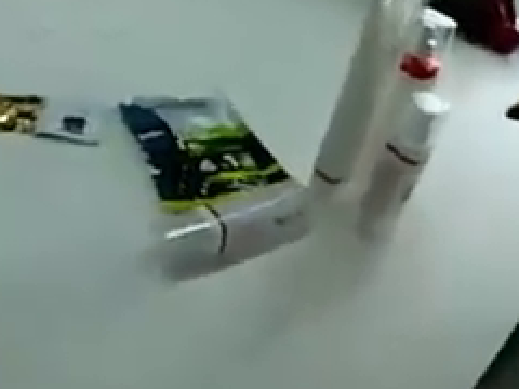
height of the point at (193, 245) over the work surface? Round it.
It's 0cm up.
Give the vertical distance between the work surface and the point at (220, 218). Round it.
Its height is 3cm.
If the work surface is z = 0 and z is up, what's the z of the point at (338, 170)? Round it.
It's 4cm up.
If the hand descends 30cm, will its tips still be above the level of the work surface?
No.
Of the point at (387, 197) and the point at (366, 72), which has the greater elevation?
It's the point at (366, 72).
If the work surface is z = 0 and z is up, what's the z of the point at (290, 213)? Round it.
It's 2cm up.
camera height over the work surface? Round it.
The camera is at 24cm.
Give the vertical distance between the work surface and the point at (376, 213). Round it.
It's 3cm up.
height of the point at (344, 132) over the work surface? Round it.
Its height is 8cm.
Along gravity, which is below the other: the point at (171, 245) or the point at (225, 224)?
The point at (171, 245) is lower.
